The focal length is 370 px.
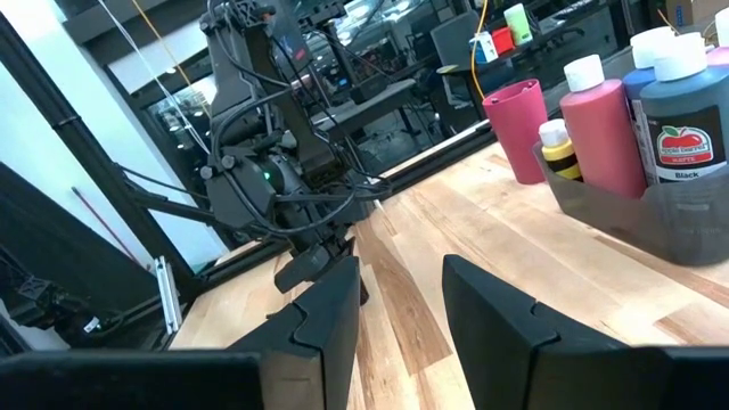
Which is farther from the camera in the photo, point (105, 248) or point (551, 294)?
point (105, 248)

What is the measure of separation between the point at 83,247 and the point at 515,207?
3.47m

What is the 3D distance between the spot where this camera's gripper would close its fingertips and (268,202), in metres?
0.27

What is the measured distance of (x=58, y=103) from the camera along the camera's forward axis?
24.58 inches

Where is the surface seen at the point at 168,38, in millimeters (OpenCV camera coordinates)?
(-1937, -1592, 3442)

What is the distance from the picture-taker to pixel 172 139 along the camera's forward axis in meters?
3.67

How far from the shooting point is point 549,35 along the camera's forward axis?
93.75 inches

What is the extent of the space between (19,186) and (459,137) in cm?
350.1

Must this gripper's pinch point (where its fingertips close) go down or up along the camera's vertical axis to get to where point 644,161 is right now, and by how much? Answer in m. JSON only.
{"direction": "up", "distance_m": 0.057}

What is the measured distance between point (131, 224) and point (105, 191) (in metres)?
0.07

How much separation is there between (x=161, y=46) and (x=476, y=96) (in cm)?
295.3

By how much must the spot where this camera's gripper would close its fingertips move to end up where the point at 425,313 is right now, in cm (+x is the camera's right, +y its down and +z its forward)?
(4.4, 9.4, 28.0)

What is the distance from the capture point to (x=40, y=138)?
316.1 cm

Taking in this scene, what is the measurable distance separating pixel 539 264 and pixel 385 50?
386.8 centimetres

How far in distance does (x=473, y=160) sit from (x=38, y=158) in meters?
3.99

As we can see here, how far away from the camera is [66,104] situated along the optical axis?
63.7cm

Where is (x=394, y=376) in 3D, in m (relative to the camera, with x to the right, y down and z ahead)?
(0.019, 0.152, 0.332)

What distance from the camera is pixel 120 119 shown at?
3440 mm

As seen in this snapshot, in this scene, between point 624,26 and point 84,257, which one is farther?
point 624,26

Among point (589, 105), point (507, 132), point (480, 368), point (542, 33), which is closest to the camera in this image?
point (480, 368)

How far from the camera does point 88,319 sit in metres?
0.79

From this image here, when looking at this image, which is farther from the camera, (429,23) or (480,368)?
(429,23)

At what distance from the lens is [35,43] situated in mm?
3139

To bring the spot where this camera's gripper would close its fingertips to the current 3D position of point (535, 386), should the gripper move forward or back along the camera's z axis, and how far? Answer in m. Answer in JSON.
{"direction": "back", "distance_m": 0.051}

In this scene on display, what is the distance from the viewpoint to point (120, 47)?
133.95 inches

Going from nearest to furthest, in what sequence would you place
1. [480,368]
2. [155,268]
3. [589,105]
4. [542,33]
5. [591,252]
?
[480,368], [589,105], [591,252], [155,268], [542,33]

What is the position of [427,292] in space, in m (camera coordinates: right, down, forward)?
(0.061, 0.097, 0.421)
